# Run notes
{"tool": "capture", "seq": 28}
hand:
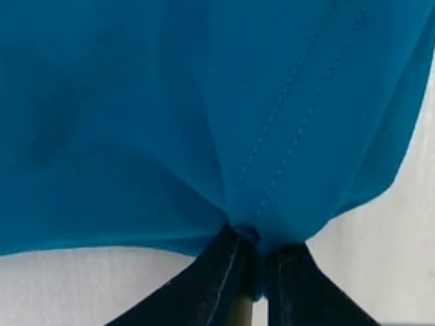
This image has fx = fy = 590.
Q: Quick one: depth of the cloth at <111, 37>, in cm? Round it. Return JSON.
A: {"result_cm": 15}
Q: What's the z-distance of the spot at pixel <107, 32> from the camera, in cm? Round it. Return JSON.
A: {"result_cm": 15}
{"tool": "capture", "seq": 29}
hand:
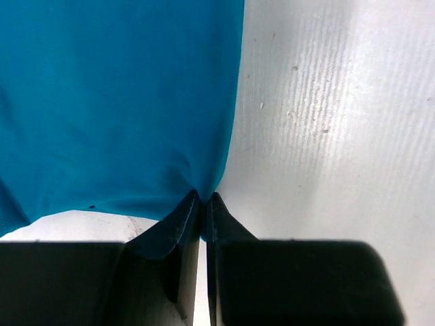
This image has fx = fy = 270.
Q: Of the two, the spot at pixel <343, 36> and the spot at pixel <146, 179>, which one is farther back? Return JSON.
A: {"result": "spot at pixel <146, 179>"}
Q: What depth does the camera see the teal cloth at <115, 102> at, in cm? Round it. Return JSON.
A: {"result_cm": 15}
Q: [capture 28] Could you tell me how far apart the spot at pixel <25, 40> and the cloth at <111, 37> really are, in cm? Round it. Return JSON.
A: {"result_cm": 2}
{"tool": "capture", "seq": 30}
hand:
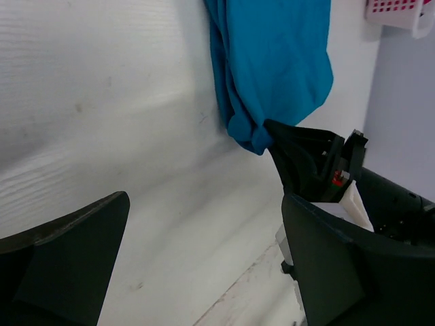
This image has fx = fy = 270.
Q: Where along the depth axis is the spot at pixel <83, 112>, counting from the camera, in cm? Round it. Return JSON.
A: {"result_cm": 19}
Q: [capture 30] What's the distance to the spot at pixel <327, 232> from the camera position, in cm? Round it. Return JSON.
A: {"result_cm": 9}
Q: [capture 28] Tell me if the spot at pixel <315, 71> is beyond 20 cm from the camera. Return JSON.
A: {"result": false}
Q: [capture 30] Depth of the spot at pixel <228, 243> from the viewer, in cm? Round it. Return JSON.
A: {"result_cm": 39}
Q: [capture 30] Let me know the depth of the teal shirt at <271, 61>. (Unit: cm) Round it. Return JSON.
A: {"result_cm": 31}
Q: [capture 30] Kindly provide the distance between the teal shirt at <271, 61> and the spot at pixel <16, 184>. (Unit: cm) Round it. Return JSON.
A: {"result_cm": 28}
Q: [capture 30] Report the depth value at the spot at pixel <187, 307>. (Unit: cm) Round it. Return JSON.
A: {"result_cm": 35}
